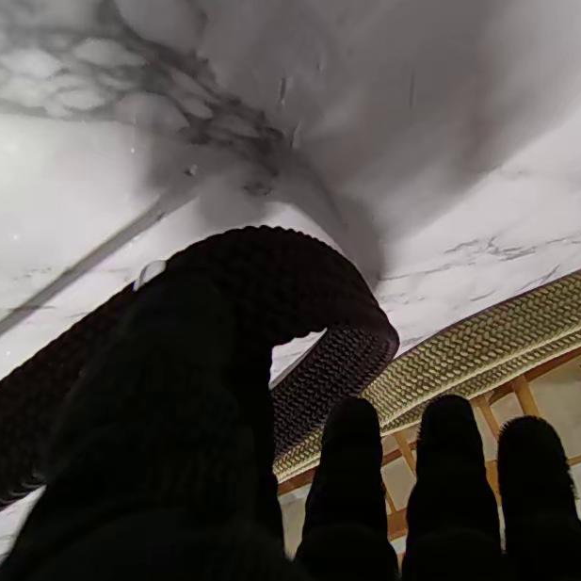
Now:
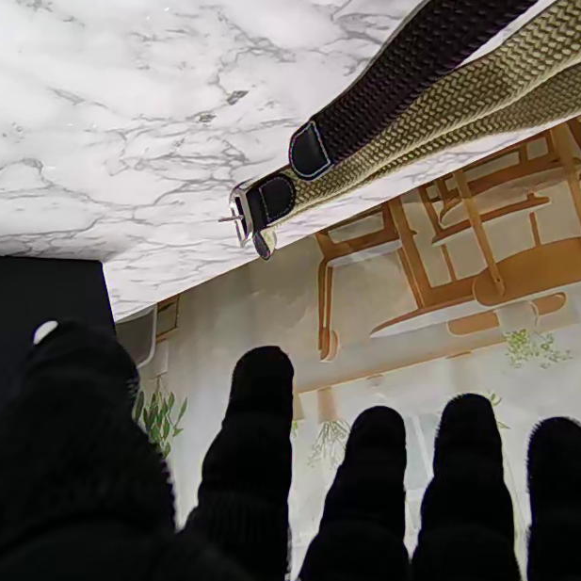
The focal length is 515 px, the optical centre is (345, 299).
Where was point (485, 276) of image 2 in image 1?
hidden
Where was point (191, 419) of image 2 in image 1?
out of view
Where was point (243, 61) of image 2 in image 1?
hidden
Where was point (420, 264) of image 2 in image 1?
hidden
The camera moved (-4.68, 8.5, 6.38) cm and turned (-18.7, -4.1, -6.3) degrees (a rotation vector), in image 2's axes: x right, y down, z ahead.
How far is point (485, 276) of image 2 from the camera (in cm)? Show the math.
Same point in image 1: hidden, so can't triangulate
Depth ≈ 67.4 cm
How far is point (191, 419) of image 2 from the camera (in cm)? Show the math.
Same point in image 1: out of view, so can't triangulate
Depth ≈ 88.6 cm
